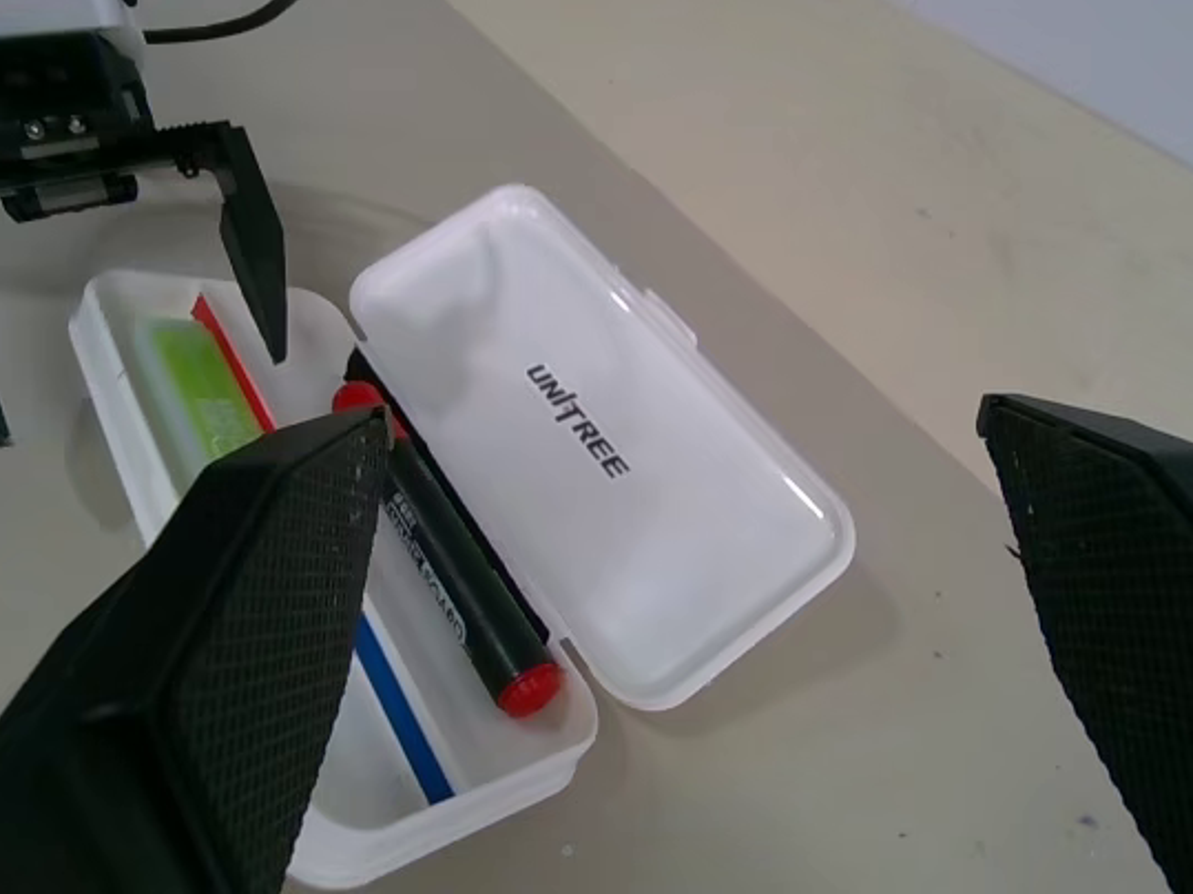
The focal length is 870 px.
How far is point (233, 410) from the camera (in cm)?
28.2
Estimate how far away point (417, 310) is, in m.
0.31
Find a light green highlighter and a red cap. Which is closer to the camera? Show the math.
Light green highlighter: at (204, 419), depth: about 27.4 cm
Red cap: at (534, 689), depth: about 24.2 cm
Comparison: 24.2 < 27.4
Answer: red cap
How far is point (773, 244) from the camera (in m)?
0.46
